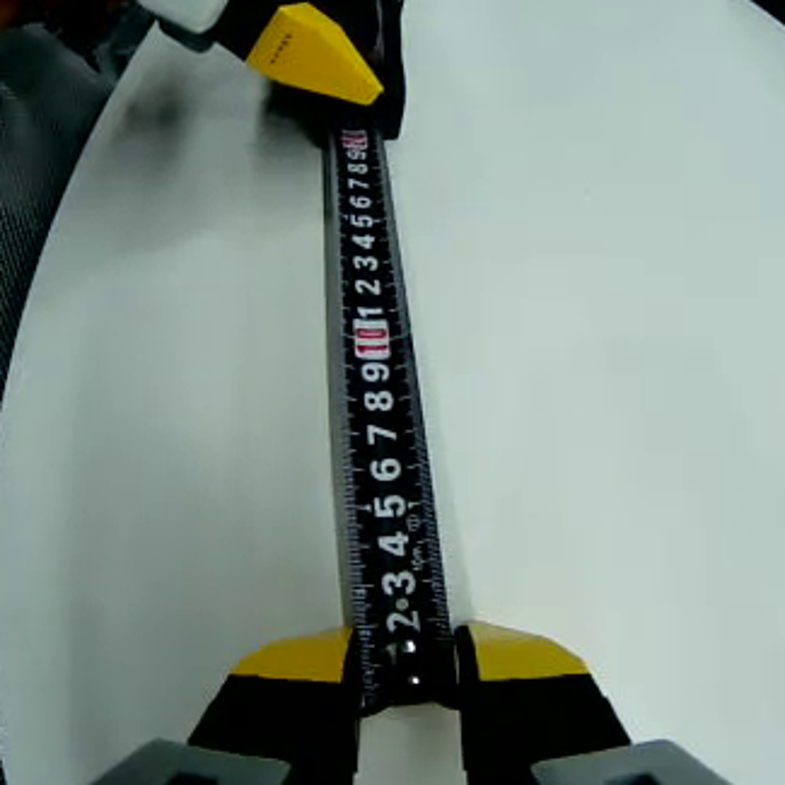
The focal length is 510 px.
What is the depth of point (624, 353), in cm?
15.6
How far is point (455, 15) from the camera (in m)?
0.262
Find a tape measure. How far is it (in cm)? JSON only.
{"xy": [392, 566], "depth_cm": 11.8}
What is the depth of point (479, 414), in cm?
15.0
